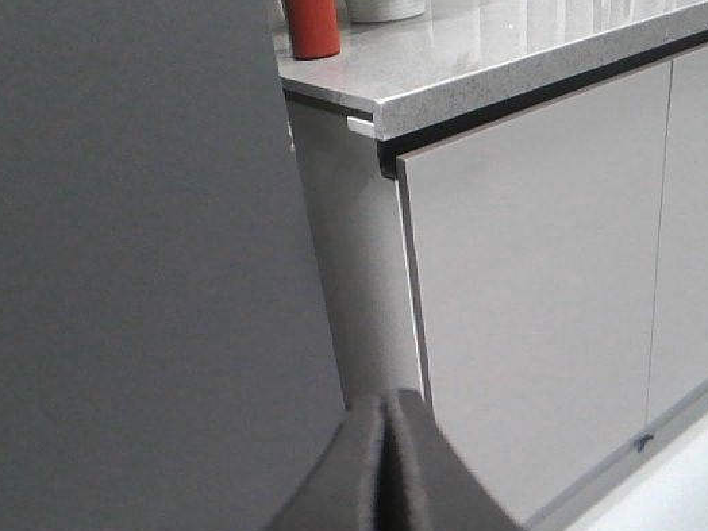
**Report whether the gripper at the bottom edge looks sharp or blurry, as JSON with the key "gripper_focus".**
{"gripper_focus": "blurry"}

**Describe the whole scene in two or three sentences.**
A speckled grey countertop sits above pale cabinet fronts, with a red cylindrical item and the base of a light-coloured container on top. A large, plain dark grey panel fills the left side. The dark tip of a gripper pokes in at the bottom, and the floor at the lower right is very bright.

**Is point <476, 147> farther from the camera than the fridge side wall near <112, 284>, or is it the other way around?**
point <476, 147>

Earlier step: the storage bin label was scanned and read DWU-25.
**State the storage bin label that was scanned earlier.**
DWU-25

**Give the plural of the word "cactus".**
The plural of "cactus" is "cacti" or "cactuses".

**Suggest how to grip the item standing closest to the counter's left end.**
Grasp it gently around its sides, keeping it upright.

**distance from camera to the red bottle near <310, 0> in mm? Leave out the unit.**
934

